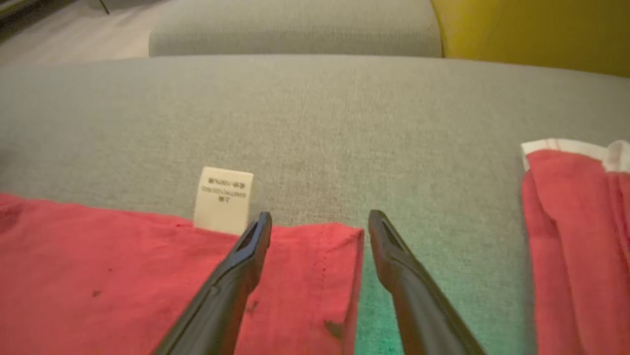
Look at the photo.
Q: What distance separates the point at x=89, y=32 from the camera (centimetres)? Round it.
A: 148 cm
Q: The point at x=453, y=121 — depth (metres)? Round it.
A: 0.21 m
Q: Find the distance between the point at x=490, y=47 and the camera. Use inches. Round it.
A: 14 in
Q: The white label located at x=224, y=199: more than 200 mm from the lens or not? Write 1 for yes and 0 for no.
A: 0
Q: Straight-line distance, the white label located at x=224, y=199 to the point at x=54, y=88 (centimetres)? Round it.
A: 32 cm
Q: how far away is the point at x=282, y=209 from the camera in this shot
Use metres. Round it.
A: 0.16 m
